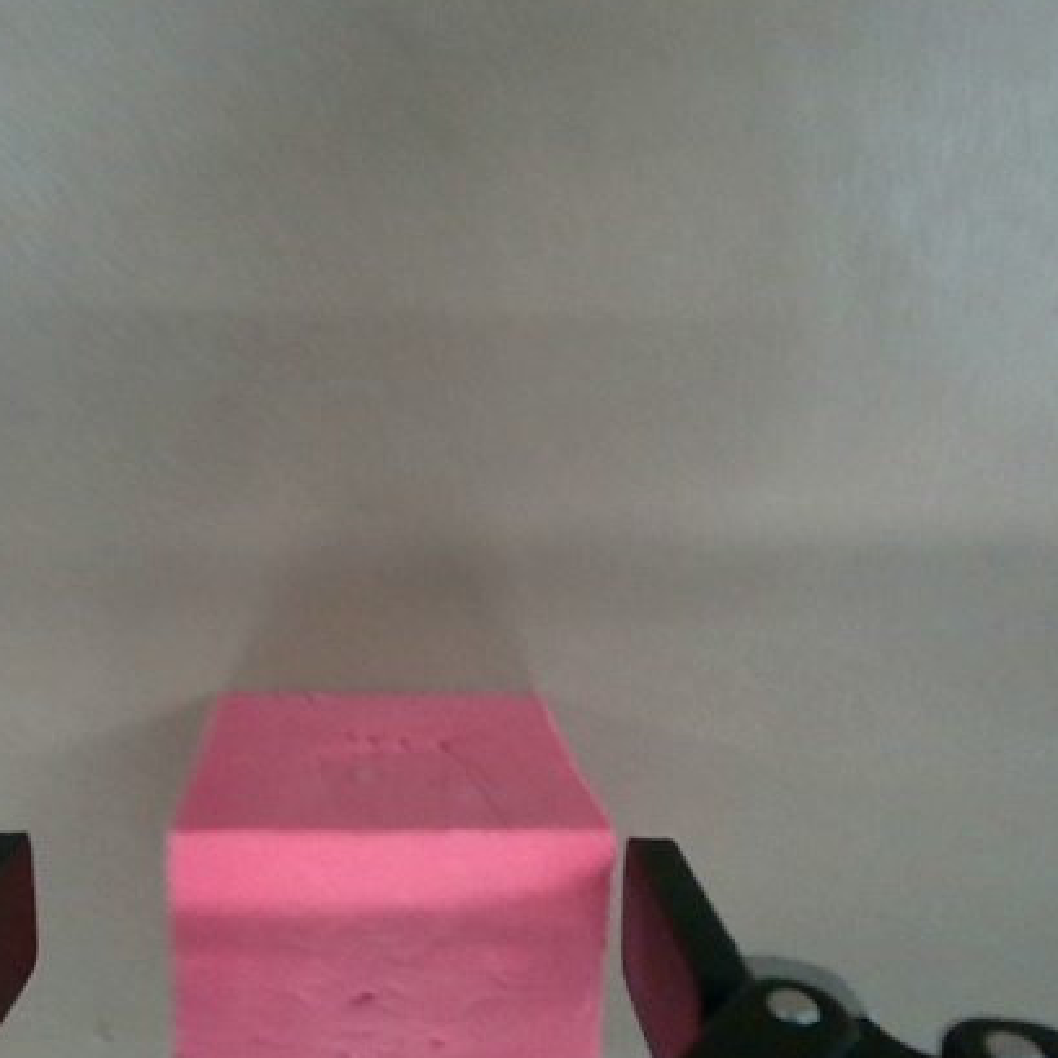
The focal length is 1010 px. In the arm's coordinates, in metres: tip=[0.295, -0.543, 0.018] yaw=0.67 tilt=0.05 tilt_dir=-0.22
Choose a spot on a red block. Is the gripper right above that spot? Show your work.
Red block: pixel (389, 906)
Going straight down, the gripper lands at: (328, 894)
Gap right in the image ≈ 0.009 m
Gap up in the image ≈ 0.013 m
Image right, in the arm's axes = (cos(yaw), sin(yaw)) = (cos(0.67), sin(0.67)) = (0.784, 0.621)
Image up, in the arm's axes = (-sin(yaw), cos(yaw)) = (-0.621, 0.784)
Move = gap right * image right + gap up * image up = 0.009 * (0.784, 0.621) + 0.013 * (-0.621, 0.784) = (-0.001, 0.016) m
Target = tip + move = (0.295, -0.543) + (-0.001, 0.016) = (0.294, -0.527) m
Distance to move = sqrt((-0.001)^2 + 0.016^2) = 0.016 m
Lined up (within 0.02 m)? 0.016 < 0.02, so yes
